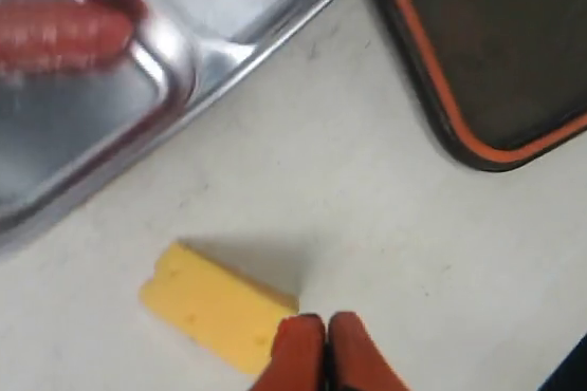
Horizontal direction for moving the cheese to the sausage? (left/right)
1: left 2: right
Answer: 1
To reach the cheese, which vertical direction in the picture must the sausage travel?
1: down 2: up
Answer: 1
